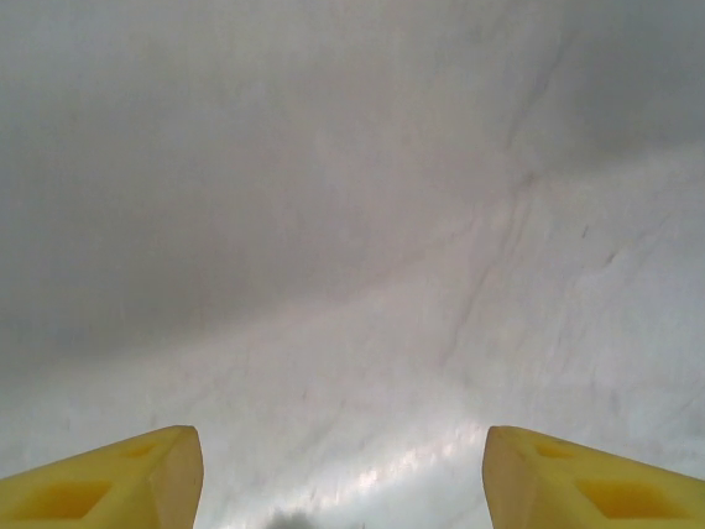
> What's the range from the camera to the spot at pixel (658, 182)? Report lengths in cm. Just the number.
23.2
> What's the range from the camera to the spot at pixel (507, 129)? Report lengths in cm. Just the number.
20.4
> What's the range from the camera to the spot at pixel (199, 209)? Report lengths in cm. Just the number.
16.1
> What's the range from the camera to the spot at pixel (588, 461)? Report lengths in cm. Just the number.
7.4
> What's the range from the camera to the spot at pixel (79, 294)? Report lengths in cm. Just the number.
14.8
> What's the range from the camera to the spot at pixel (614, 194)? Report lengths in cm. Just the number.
22.2
